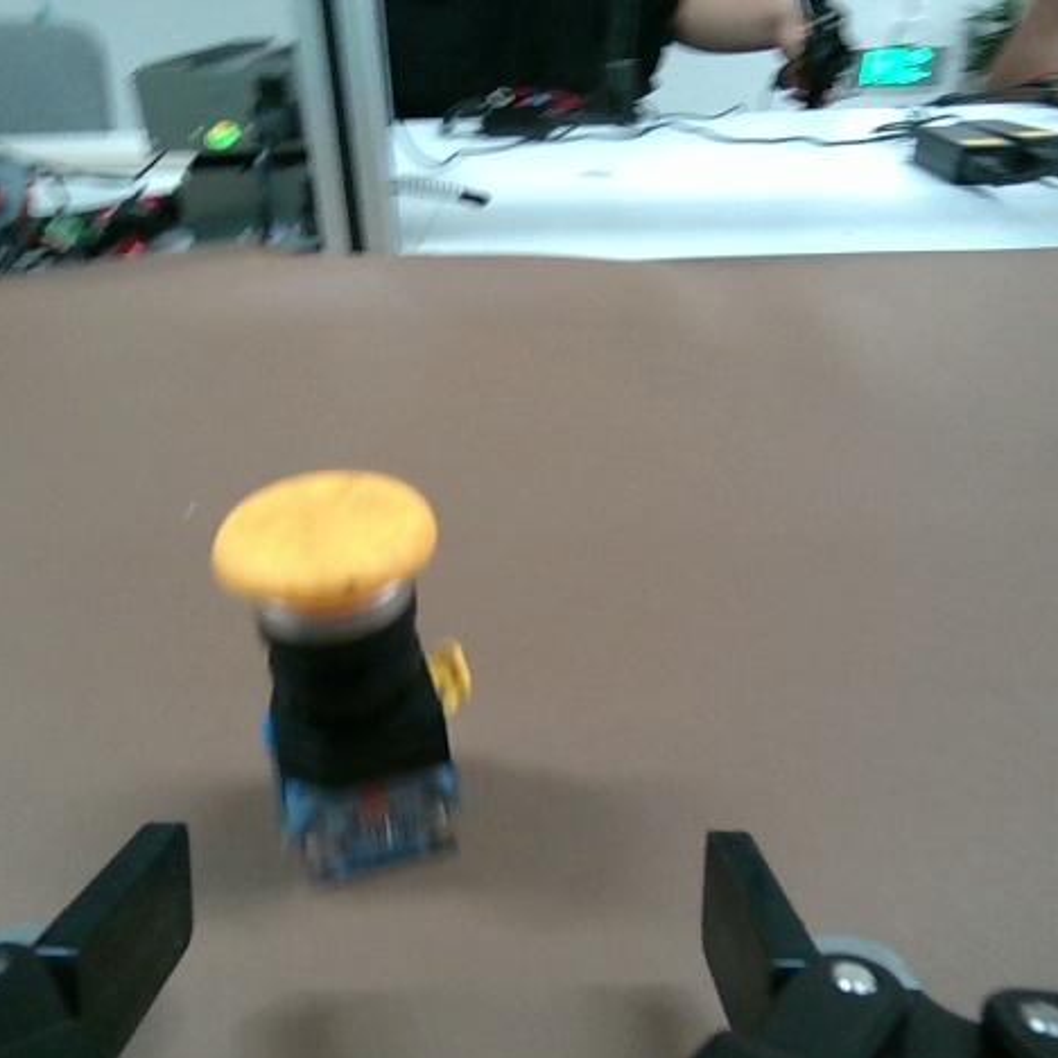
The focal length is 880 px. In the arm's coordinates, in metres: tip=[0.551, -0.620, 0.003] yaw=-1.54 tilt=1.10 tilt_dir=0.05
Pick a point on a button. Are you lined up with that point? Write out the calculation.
Button: at (340, 681)
Where the gripper would land, going straight down: (452, 910)
Gap right in the picture ≈ -0.017 m
Gap up in the picture ≈ 0.017 m
Picture right, in the arm's axes = (cos(yaw), sin(yaw)) = (cos(-1.54), sin(-1.54)) = (0.031, -1.000)
Picture up, in the arm's axes = (-sin(yaw), cos(yaw)) = (1.000, 0.031)
Move = gap right × picture right + gap up × picture up = -0.017 × (0.031, -1.000) + 0.017 × (1.000, 0.031) = (0.016, 0.018) m
Target = tip + move = (0.551, -0.620) + (0.016, 0.018) = (0.567, -0.602) m
Distance to move = √(0.016² + 0.018²) = 0.024 m
Lined up (within 0.02 m)? 0.024 ≥ 0.02, so no
